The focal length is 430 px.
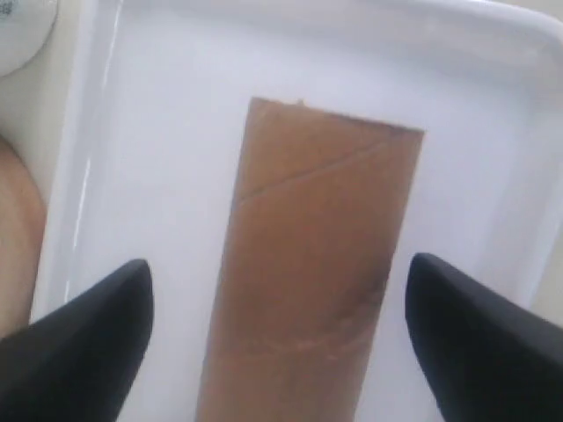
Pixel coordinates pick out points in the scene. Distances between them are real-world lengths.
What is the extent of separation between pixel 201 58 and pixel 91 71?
4.5 cm

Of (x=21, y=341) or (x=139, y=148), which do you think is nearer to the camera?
(x=21, y=341)

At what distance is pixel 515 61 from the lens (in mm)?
155

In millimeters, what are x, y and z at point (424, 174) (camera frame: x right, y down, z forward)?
(56, -7, 167)

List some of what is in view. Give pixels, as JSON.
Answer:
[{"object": "tube", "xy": [308, 265]}]

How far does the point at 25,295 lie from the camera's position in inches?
7.63

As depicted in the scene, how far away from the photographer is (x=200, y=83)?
0.177 metres

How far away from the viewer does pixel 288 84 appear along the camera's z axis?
0.562 feet

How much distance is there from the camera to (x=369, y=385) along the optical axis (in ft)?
0.603

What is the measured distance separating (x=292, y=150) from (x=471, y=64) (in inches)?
3.91

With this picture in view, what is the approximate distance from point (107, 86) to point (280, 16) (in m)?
0.077

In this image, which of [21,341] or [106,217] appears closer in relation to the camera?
[21,341]

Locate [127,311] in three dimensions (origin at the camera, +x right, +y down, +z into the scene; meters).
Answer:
(-0.034, 0.026, 0.096)

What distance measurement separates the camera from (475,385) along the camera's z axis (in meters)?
0.082

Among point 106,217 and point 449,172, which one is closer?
point 449,172

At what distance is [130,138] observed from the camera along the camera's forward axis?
18.5cm

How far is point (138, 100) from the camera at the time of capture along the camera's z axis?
0.182m

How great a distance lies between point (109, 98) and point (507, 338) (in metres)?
0.167
